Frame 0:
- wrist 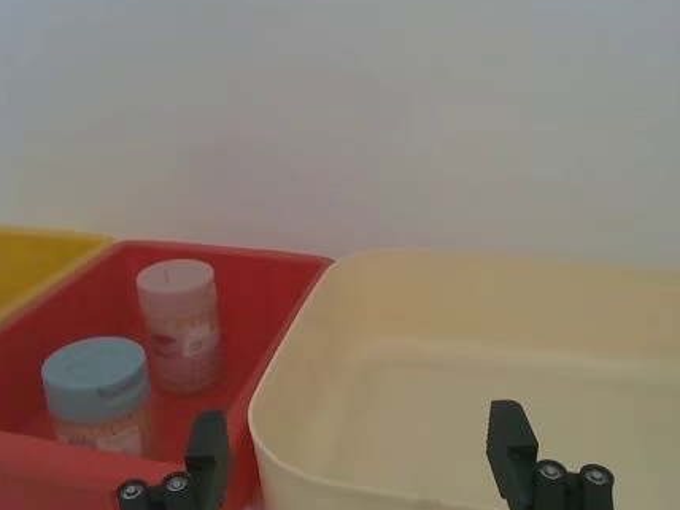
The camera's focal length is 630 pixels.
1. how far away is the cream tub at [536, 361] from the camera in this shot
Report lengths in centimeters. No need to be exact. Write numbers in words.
Forty-one centimetres
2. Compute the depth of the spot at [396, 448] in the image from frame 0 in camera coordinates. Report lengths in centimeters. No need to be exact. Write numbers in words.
Thirty-five centimetres
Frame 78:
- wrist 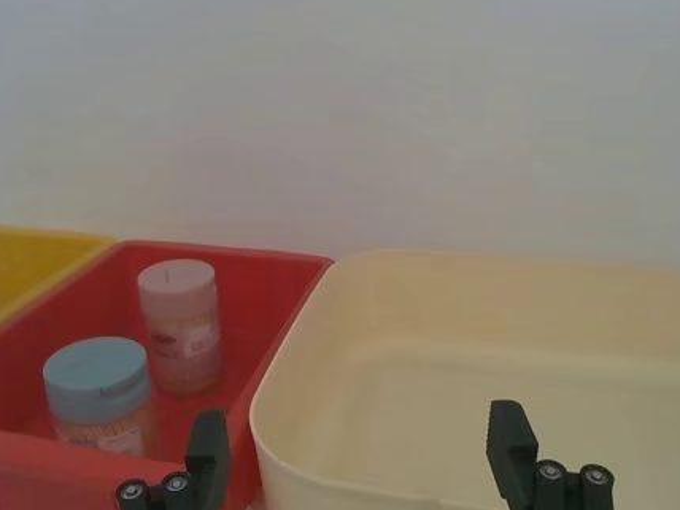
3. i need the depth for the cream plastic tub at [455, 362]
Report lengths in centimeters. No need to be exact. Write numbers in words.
Forty-two centimetres
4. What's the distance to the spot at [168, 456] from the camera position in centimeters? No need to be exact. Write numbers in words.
Thirty-six centimetres
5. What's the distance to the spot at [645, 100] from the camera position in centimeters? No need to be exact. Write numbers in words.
Forty-one centimetres
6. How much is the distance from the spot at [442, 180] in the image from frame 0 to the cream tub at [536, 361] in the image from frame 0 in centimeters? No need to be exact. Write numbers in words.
Fifteen centimetres
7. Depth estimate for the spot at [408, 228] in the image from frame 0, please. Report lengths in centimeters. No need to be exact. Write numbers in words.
Forty-nine centimetres
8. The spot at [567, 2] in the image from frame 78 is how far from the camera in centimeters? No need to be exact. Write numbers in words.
Thirty-nine centimetres
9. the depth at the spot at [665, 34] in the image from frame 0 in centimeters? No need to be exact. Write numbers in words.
Thirty-nine centimetres
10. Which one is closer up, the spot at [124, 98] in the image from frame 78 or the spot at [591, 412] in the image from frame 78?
The spot at [591, 412] in the image from frame 78
